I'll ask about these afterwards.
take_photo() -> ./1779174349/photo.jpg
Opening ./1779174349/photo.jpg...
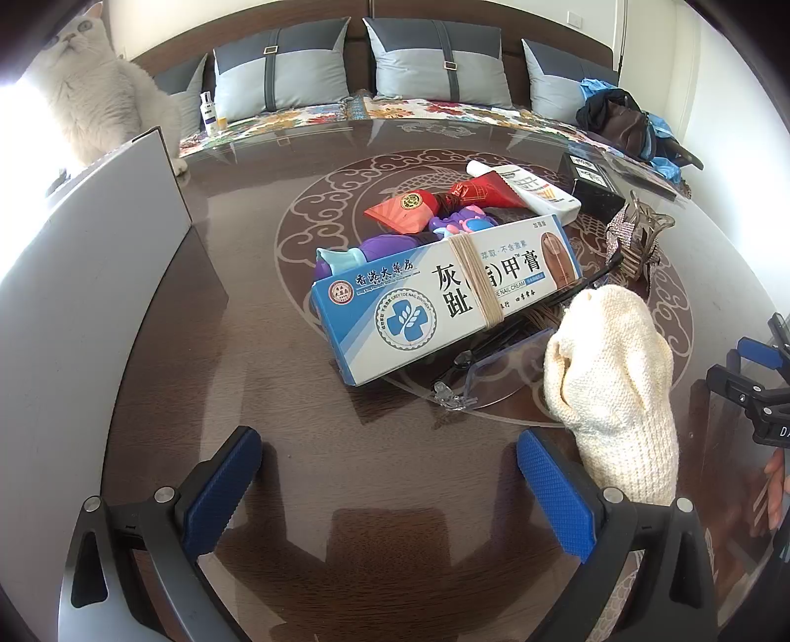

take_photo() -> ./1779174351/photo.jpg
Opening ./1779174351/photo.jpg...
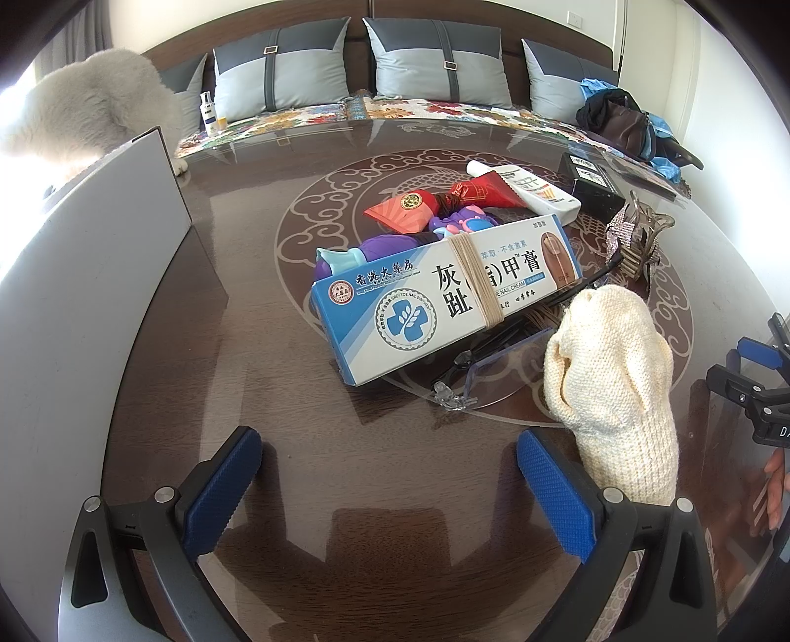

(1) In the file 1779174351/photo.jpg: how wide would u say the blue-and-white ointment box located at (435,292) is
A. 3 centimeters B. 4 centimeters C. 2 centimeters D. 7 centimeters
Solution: B. 4 centimeters
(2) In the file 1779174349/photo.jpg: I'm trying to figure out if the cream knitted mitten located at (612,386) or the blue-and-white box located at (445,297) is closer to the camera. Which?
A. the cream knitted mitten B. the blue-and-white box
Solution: A. the cream knitted mitten
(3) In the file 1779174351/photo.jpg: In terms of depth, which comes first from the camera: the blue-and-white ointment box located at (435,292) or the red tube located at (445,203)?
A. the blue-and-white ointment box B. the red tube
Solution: A. the blue-and-white ointment box
